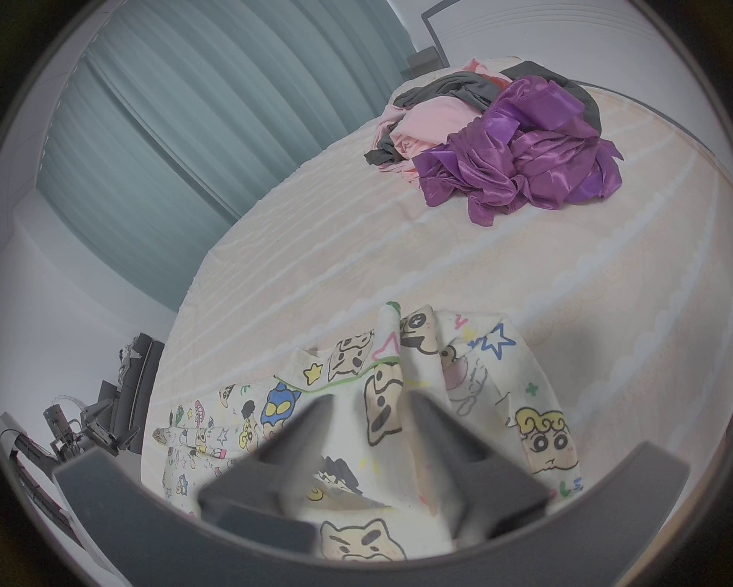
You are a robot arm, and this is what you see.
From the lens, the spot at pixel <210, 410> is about 239 mm away.
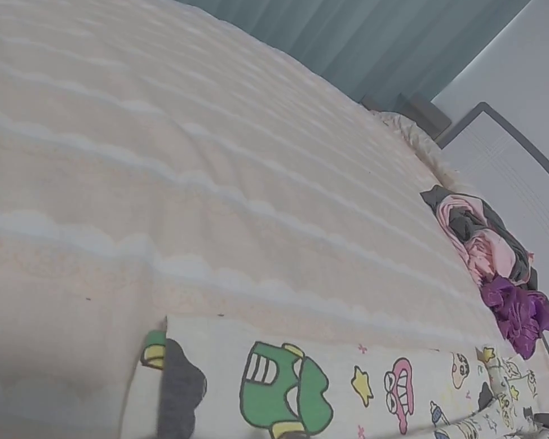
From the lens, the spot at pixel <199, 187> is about 201 mm away.
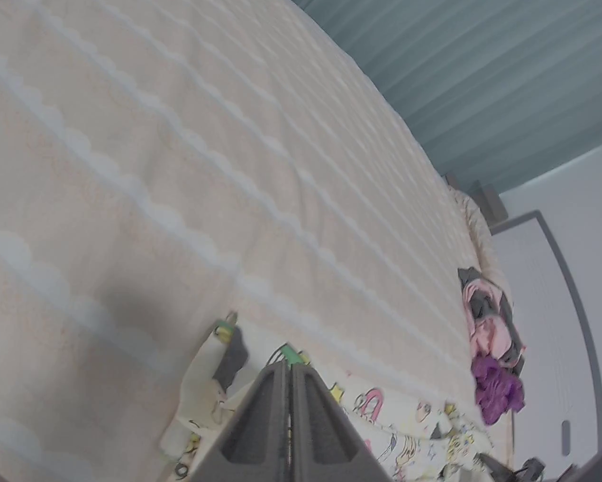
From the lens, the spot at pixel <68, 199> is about 108 mm away.
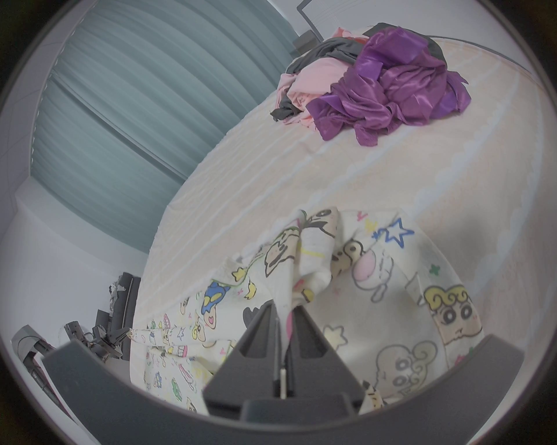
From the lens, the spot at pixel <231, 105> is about 1055 mm away.
